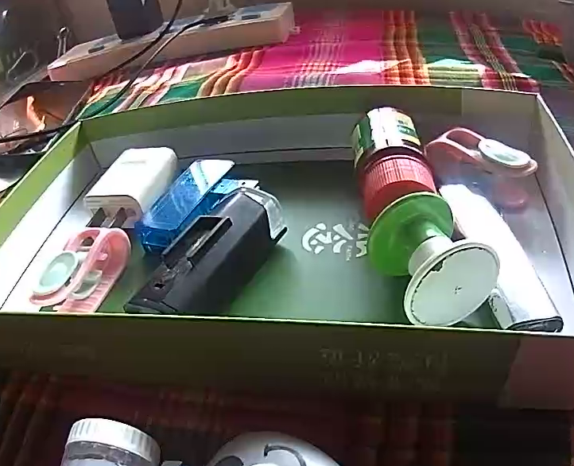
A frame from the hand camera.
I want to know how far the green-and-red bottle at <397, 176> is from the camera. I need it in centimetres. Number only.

17.1

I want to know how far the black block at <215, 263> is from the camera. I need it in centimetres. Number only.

16.2

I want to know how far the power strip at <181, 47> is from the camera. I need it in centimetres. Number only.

44.2

